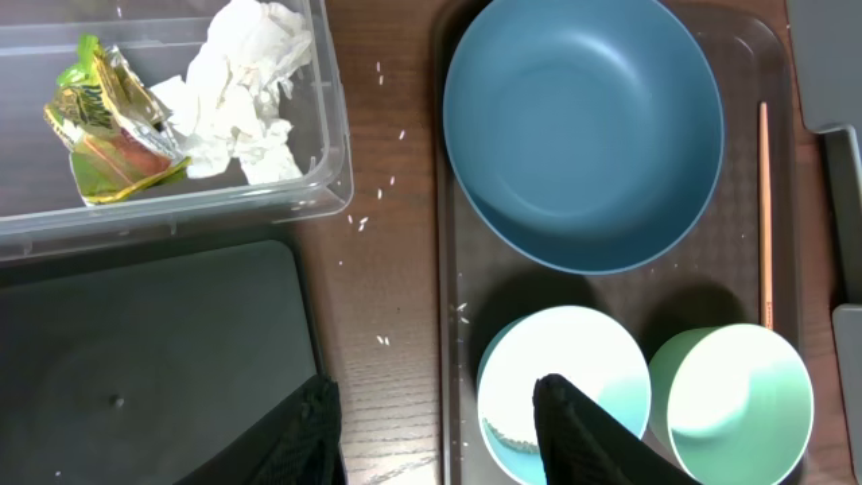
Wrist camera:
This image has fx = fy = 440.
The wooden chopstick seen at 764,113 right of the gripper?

Yes

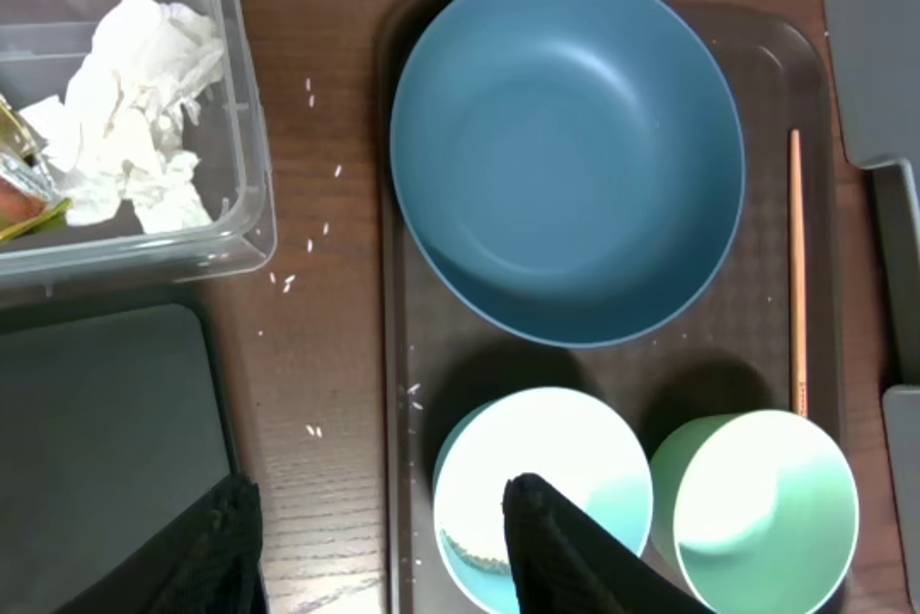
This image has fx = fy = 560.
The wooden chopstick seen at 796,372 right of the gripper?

Yes

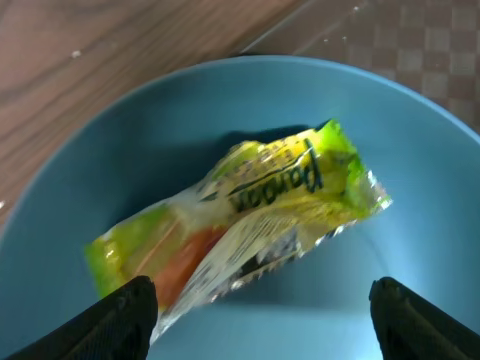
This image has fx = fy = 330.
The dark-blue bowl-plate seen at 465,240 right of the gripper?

Yes

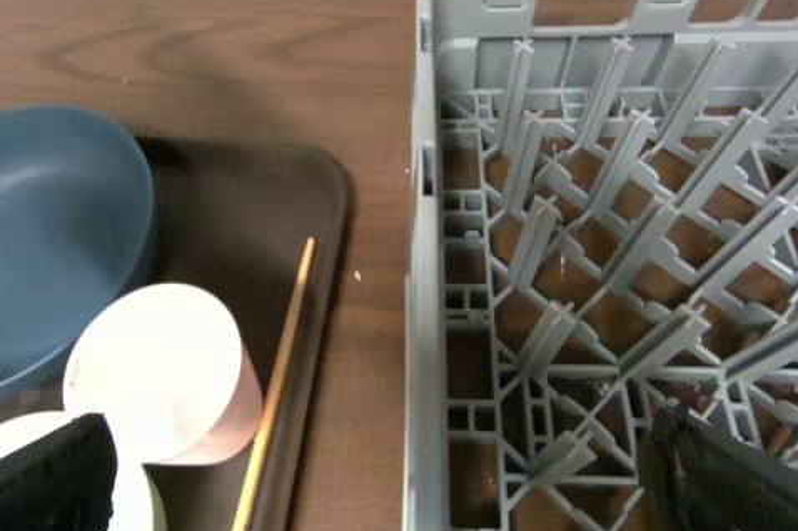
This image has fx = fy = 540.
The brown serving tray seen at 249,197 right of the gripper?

No

